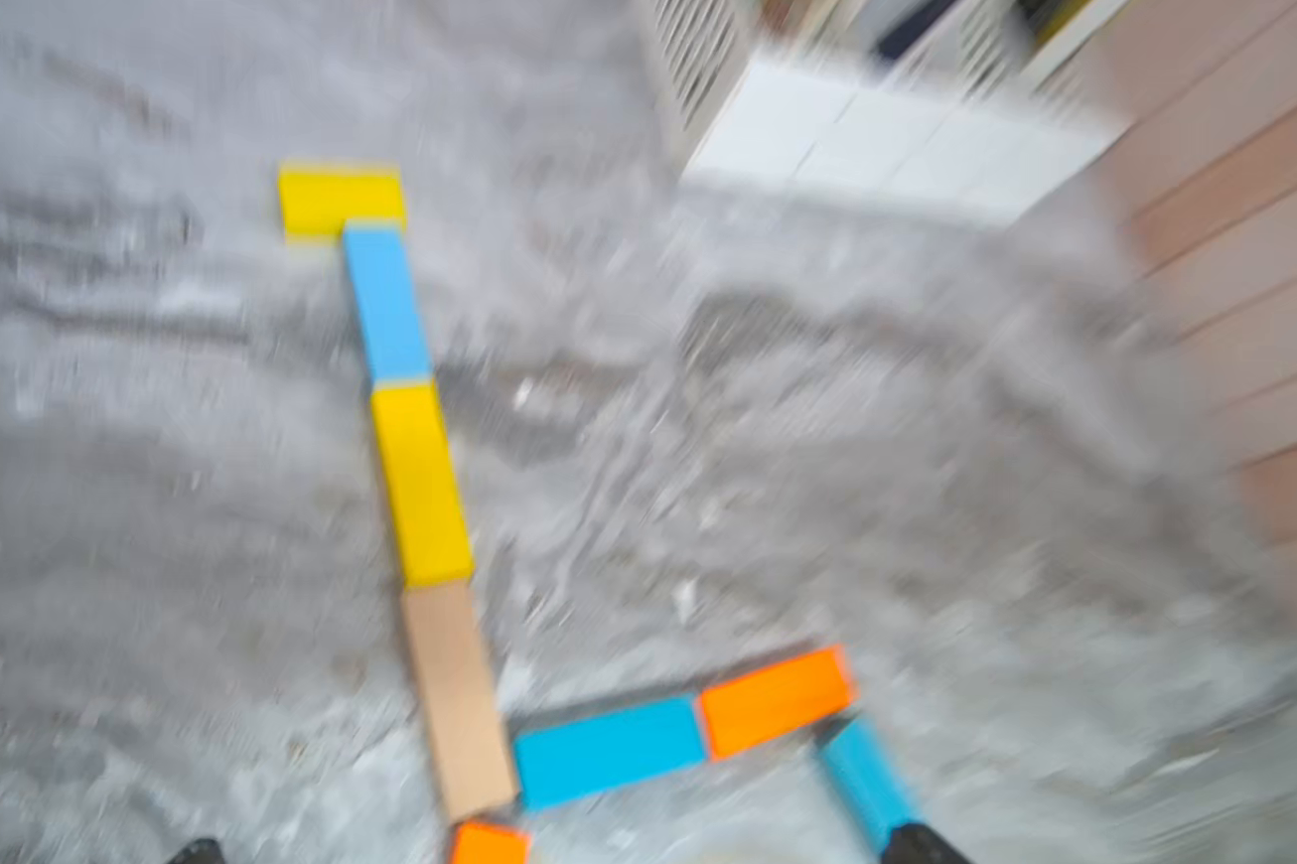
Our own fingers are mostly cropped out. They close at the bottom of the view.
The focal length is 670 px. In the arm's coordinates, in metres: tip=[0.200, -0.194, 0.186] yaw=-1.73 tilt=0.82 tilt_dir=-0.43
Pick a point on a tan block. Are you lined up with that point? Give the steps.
Tan block: pixel (472, 760)
Spot straight below the gripper: (431, 764)
Gap right in the picture ≈ 0.016 m
Gap up in the picture ≈ 0.001 m
Picture right, in the arm's axes = (cos(yaw), sin(yaw)) = (cos(-1.73), sin(-1.73)) = (-0.159, -0.987)
Picture up, in the arm's axes = (-sin(yaw), cos(yaw)) = (0.987, -0.159)
Move = gap right × picture right + gap up × picture up = 0.016 × (-0.159, -0.987) + 0.001 × (0.987, -0.159) = (-0.002, -0.016) m
Target = tip + move = (0.200, -0.194) + (-0.002, -0.016) = (0.198, -0.210) m
Length of the move = √((-0.002)² + (-0.016)²) = 0.016 m
Lined up (within 0.02 m)? 0.016 < 0.02, so yes
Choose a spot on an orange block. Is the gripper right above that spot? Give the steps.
Orange block: pixel (790, 694)
Spot straight below the gripper: (431, 764)
Gap right in the picture ≈ 0.174 m
Gap up in the picture ≈ 0.025 m
Picture right, in the arm's axes = (cos(yaw), sin(yaw)) = (cos(-1.73), sin(-1.73)) = (-0.159, -0.987)
Picture up, in the arm's axes = (-sin(yaw), cos(yaw)) = (0.987, -0.159)
Move = gap right × picture right + gap up × picture up = 0.174 × (-0.159, -0.987) + 0.025 × (0.987, -0.159) = (-0.003, -0.176) m
Target = tip + move = (0.200, -0.194) + (-0.003, -0.176) = (0.197, -0.370) m
Length of the move = √((-0.003)² + (-0.176)²) = 0.176 m
Lined up (within 0.02 m)? 0.176 ≥ 0.02, so no
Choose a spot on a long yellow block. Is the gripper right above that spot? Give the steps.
Long yellow block: pixel (412, 442)
Spot straight below the gripper: (431, 764)
Gap right in the picture ≈ -0.016 m
Gap up in the picture ≈ 0.128 m
Picture right, in the arm's axes = (cos(yaw), sin(yaw)) = (cos(-1.73), sin(-1.73)) = (-0.159, -0.987)
Picture up, in the arm's axes = (-sin(yaw), cos(yaw)) = (0.987, -0.159)
Move = gap right × picture right + gap up × picture up = -0.016 × (-0.159, -0.987) + 0.128 × (0.987, -0.159) = (0.129, -0.005) m
Target = tip + move = (0.200, -0.194) + (0.129, -0.005) = (0.329, -0.199) m
Length of the move = √(0.129² + (-0.005)²) = 0.129 m
Lined up (within 0.02 m)? 0.129 ≥ 0.02, so no
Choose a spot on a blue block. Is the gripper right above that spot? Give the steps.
Blue block: pixel (605, 752)
Spot straight below the gripper: (431, 764)
Gap right in the picture ≈ 0.075 m
Gap up in the picture ≈ 0.002 m
Picture right, in the arm's axes = (cos(yaw), sin(yaw)) = (cos(-1.73), sin(-1.73)) = (-0.159, -0.987)
Picture up, in the arm's axes = (-sin(yaw), cos(yaw)) = (0.987, -0.159)
Move = gap right × picture right + gap up × picture up = 0.075 × (-0.159, -0.987) + 0.002 × (0.987, -0.159) = (-0.010, -0.074) m
Target = tip + move = (0.200, -0.194) + (-0.010, -0.074) = (0.190, -0.268) m
Length of the move = √((-0.010)² + (-0.074)²) = 0.075 m
Lined up (within 0.02 m)? 0.075 ≥ 0.02, so no
